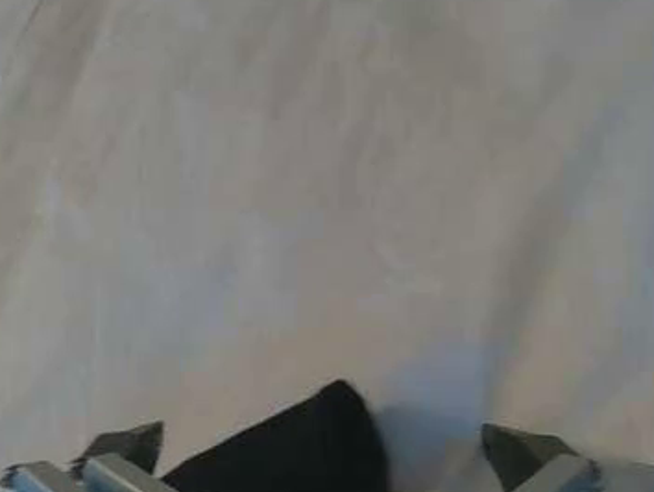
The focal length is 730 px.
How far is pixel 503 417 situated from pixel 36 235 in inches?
12.01

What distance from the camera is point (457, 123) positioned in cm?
28.0

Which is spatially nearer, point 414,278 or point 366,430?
point 366,430

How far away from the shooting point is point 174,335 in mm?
300

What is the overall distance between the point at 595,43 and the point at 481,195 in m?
0.069

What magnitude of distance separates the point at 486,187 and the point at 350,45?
128 mm

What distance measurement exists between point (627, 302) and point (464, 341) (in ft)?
0.158

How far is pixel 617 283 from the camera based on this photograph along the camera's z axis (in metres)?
0.210

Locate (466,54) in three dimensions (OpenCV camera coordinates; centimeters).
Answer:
(5.6, -7.7, 29.9)

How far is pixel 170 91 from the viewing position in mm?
427

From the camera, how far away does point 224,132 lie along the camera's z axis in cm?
36.5

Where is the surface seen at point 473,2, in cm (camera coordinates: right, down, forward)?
(6.2, -10.3, 31.4)

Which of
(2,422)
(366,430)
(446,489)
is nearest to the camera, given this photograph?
(446,489)

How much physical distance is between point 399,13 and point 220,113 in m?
0.104

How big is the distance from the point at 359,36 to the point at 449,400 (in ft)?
0.654

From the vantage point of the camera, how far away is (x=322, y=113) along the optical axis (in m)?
0.331

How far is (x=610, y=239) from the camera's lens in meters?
0.219

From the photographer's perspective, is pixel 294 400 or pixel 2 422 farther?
pixel 2 422

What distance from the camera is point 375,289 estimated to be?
25.7 centimetres

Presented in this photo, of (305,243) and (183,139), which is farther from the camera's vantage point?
(183,139)

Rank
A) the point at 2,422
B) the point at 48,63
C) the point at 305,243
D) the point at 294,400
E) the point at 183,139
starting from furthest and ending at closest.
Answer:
the point at 48,63 → the point at 183,139 → the point at 2,422 → the point at 305,243 → the point at 294,400

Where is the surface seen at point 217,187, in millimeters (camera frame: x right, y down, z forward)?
(-52, -27, 340)

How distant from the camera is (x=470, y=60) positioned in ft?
0.972
